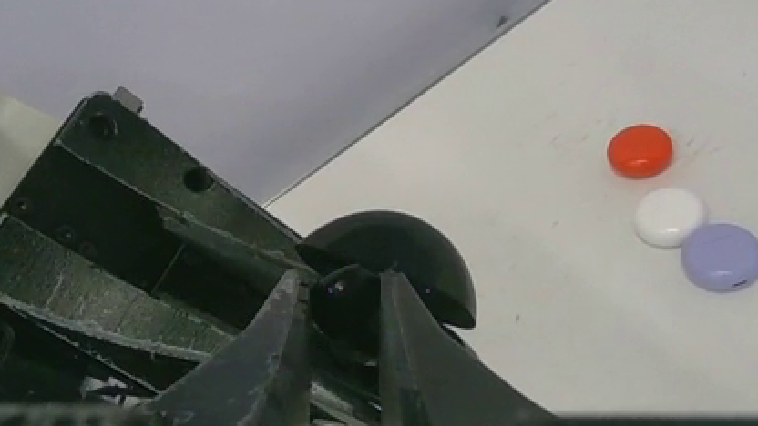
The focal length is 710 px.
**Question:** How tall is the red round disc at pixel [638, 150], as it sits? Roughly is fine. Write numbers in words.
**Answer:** Two centimetres.

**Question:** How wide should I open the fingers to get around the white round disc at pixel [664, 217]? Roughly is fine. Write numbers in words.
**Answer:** Five centimetres.

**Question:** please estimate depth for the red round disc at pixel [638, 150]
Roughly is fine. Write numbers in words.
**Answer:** Fifty-five centimetres.

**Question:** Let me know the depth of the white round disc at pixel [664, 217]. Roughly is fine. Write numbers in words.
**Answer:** Fifty-one centimetres.

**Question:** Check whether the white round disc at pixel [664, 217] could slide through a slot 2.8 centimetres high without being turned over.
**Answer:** Yes.

